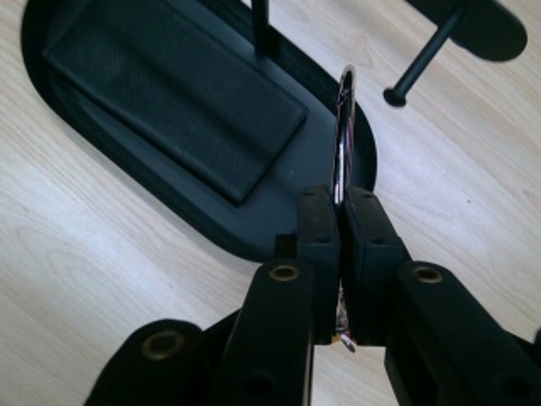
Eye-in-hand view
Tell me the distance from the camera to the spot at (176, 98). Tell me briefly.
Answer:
Roughly 30.4 cm.
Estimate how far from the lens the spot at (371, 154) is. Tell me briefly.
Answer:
The spot at (371, 154) sits about 28.5 cm away.
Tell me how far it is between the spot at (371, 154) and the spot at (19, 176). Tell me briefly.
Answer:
27.8 cm
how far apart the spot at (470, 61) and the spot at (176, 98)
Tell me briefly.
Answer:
Estimated: 25.5 cm.
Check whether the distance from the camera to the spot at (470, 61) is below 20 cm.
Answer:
Nope.
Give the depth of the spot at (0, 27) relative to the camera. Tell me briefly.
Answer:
About 31.0 cm from the camera.
